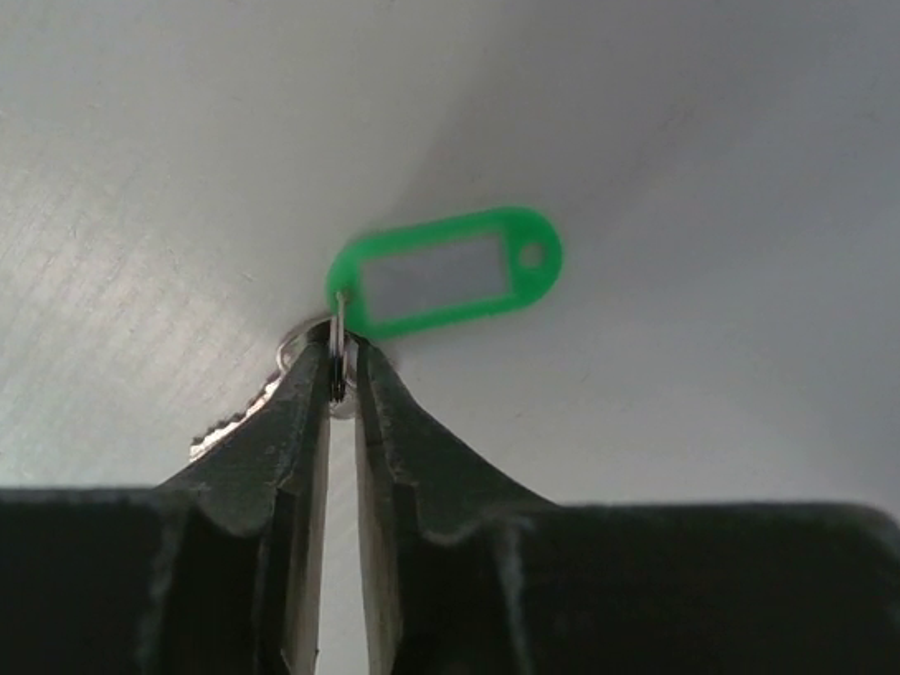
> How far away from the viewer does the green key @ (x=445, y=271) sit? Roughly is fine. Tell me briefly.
The green key @ (x=445, y=271) appears at a camera distance of 0.15 metres.
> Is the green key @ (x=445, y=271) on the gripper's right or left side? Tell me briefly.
Relative to the gripper, the green key @ (x=445, y=271) is on the right.
